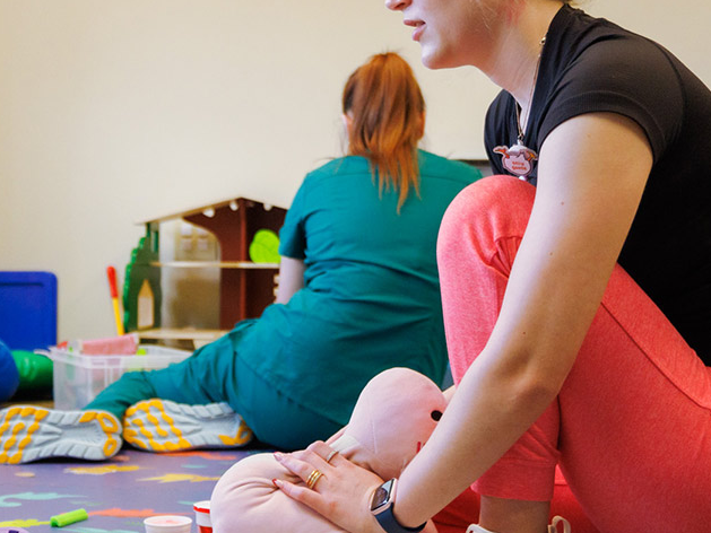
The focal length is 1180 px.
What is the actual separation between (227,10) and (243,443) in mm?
1670

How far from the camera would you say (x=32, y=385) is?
10.7 ft

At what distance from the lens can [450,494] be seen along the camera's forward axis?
1.10 metres

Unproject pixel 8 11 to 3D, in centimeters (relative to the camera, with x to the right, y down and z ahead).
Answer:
(-115, -85, 380)

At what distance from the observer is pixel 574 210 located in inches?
40.4

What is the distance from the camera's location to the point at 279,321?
2456 millimetres

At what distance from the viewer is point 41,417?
2.37 meters

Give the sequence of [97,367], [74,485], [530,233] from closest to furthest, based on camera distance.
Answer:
[530,233]
[74,485]
[97,367]

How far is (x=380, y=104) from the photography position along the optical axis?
239cm

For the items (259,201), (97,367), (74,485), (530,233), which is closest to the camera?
(530,233)

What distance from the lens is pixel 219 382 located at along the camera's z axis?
2.57 metres

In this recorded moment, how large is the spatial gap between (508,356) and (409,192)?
1397mm

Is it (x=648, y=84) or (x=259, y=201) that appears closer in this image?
(x=648, y=84)

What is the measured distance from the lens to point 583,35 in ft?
3.71

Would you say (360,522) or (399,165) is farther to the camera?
(399,165)

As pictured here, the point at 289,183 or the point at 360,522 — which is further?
the point at 289,183

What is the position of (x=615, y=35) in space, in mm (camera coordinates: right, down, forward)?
(233, -211, 1121)

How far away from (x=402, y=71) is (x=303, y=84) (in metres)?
1.33

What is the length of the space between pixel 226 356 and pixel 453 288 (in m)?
1.45

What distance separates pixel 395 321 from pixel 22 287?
179 centimetres

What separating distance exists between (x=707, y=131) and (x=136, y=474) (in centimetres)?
136

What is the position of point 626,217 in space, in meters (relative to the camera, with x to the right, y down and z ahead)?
(0.22, -0.04, 1.04)

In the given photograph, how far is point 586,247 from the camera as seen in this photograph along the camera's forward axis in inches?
40.3
